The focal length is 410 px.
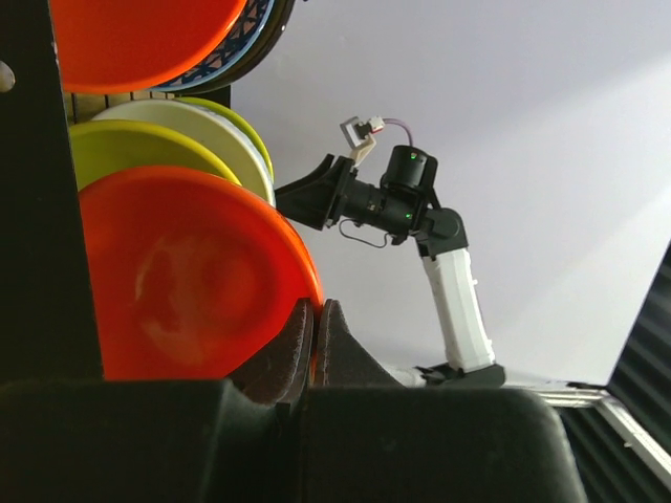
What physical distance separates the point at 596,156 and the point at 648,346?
80.65 inches

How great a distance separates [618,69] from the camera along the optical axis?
773mm

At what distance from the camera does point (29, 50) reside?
10.7 centimetres

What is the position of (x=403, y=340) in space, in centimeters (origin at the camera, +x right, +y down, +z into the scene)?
(15.1, 19.4, 95.6)

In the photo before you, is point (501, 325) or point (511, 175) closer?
point (511, 175)

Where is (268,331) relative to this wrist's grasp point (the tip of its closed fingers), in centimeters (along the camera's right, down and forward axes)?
(-2.2, 1.3, 2.2)

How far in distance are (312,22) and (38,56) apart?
2.327 ft

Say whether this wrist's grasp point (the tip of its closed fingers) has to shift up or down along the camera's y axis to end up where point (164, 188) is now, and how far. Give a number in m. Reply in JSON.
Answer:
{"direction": "up", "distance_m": 0.042}

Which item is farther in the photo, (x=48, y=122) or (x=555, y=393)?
(x=555, y=393)

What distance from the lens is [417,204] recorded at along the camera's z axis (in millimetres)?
597

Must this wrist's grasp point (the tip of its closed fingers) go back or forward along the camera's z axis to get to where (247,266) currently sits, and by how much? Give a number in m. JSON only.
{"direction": "forward", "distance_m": 0.019}

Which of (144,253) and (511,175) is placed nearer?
(144,253)

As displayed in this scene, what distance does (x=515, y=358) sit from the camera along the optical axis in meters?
0.992

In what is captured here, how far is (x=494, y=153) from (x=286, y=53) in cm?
44.2

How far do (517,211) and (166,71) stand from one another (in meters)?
0.846

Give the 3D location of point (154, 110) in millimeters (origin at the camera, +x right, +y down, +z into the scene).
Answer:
(-95, -76, 211)

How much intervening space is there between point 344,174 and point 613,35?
0.627 m

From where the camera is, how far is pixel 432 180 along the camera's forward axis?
1.990 ft

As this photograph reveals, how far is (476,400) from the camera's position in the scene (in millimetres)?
33

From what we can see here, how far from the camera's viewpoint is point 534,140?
0.811 metres

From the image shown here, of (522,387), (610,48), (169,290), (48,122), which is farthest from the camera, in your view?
(522,387)

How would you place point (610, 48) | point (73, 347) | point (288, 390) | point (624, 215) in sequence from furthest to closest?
point (624, 215)
point (610, 48)
point (73, 347)
point (288, 390)

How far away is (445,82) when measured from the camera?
2.507ft

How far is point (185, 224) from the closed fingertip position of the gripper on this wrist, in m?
0.063

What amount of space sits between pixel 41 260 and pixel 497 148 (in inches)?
32.50

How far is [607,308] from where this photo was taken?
958 mm

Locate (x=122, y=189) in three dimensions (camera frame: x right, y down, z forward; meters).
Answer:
(-0.073, -0.023, 0.137)
